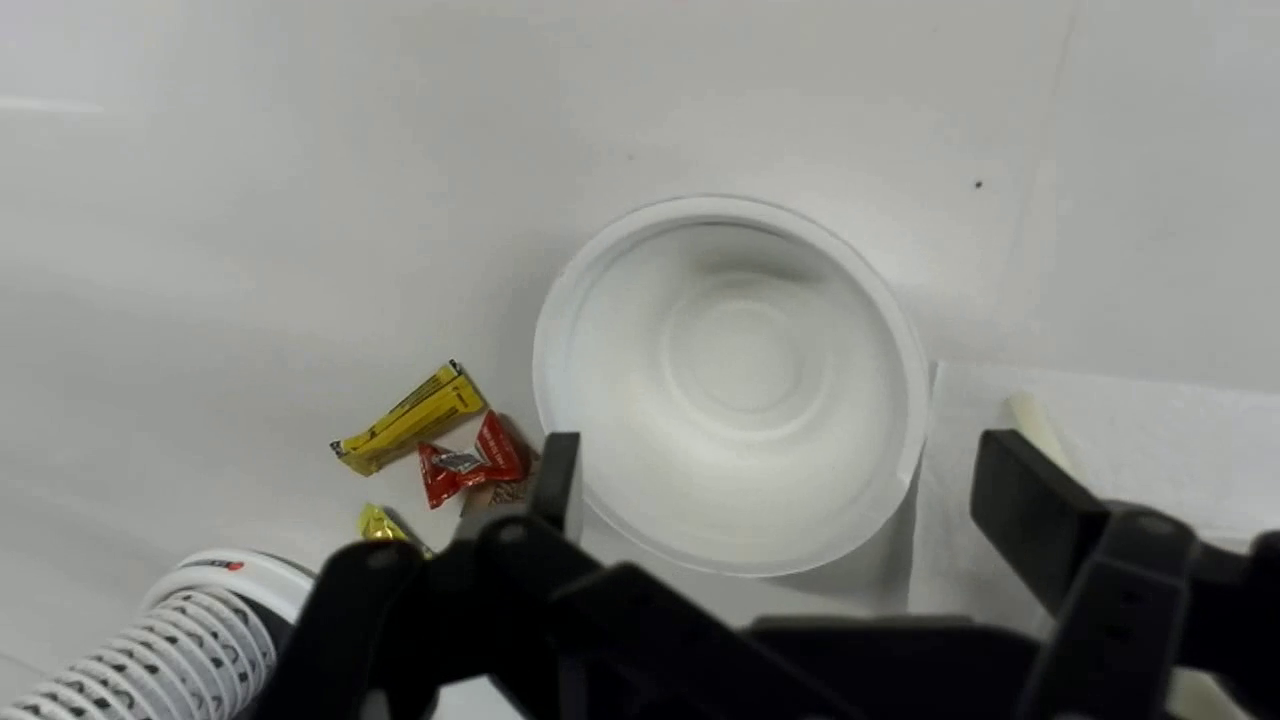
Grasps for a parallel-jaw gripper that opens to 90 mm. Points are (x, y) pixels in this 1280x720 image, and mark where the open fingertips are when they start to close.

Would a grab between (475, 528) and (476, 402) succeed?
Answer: No

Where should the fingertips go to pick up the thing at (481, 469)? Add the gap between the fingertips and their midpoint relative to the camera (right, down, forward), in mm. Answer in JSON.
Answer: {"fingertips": [[417, 474], [530, 439]], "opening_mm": 83, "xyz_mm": [-94, 52, 400]}

